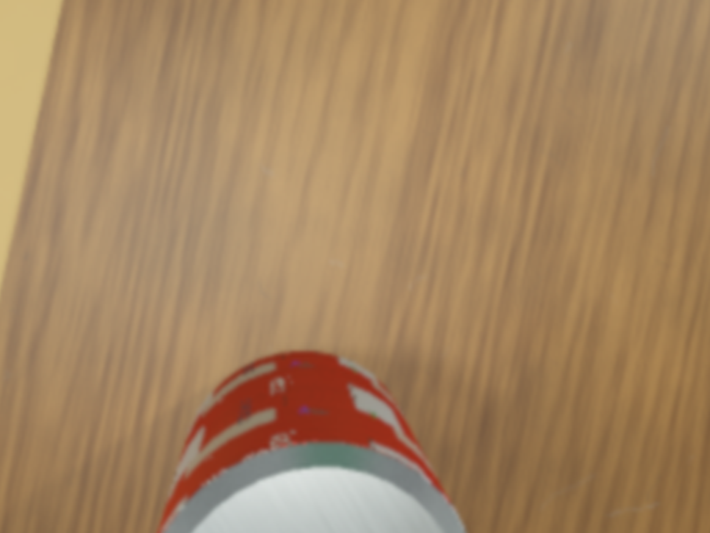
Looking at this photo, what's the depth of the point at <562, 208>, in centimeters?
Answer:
Approximately 34.1 cm.
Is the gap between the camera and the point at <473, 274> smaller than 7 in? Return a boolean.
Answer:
false
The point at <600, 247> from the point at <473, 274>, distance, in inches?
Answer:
Roughly 1.7 in.
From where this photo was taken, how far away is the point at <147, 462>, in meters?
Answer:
Looks like 0.339 m.
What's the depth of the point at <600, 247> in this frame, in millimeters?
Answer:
About 343 mm.
